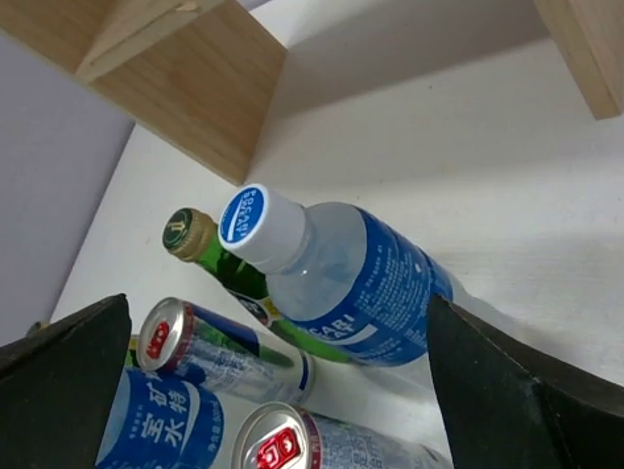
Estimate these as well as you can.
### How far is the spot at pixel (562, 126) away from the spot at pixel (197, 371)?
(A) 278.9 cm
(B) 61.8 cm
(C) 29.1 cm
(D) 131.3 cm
C

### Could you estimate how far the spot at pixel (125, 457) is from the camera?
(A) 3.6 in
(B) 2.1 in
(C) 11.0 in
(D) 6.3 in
C

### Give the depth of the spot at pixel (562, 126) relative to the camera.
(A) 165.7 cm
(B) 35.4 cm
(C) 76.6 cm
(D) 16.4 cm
B

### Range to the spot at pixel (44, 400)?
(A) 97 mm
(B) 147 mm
A

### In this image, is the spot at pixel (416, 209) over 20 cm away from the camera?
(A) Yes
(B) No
A

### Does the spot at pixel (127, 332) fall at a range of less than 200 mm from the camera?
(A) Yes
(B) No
A

